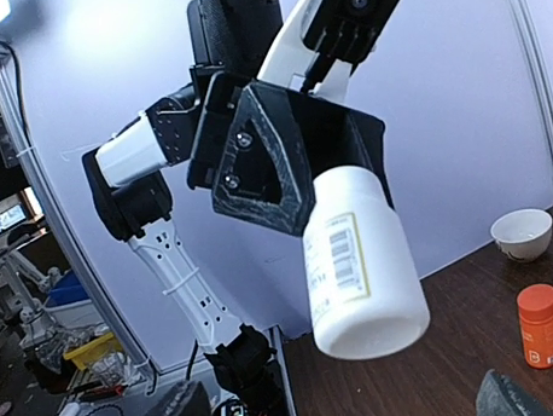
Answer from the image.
Suppose the white bottle at (367, 296) were placed in the small bottle at (539, 313)'s spot. Would it appear larger in the camera image than it does now? no
If you faced the camera, which of your ears, right or left, would be farther from the white bottle at (367, 296)? right
Quick one, camera's view: which side of the small bottle at (539, 313) is farther from the gripper, left or right? right
If my eyes are on the small bottle at (539, 313) and I'm where the camera is, should I glance right or left to spot the white bottle at (367, 296)? left
